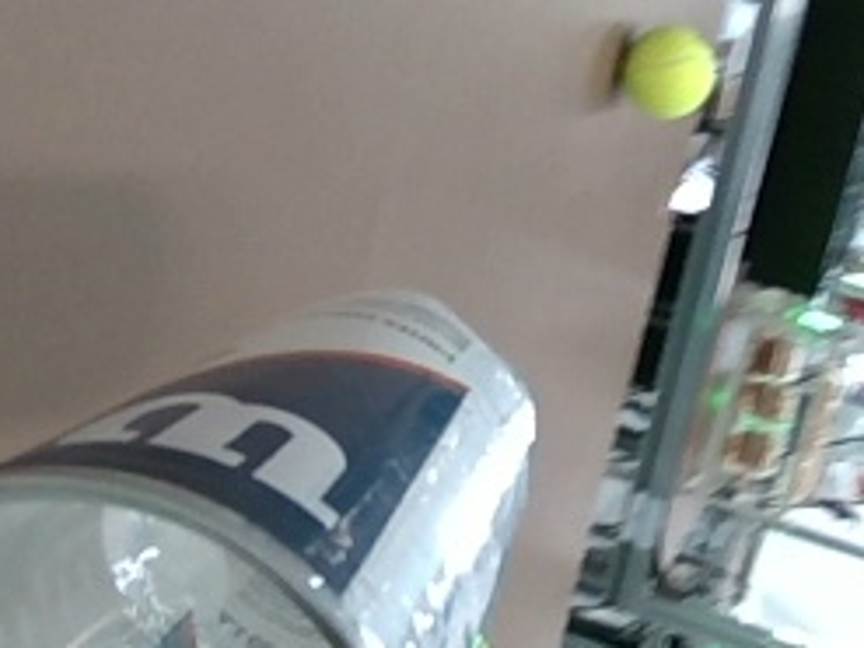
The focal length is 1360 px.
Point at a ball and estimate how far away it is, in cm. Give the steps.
Location: (669, 71)
Edges: (620, 71), (715, 71)
Size in pixels = 715 - 620 = 95 px
True size ~ 6.9 cm
Distance = focal length * true size / size in pixels = 1360 * 6.9 / 95 = 98.8 cm
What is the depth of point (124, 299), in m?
0.445
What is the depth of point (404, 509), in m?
0.173
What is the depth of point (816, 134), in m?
1.901
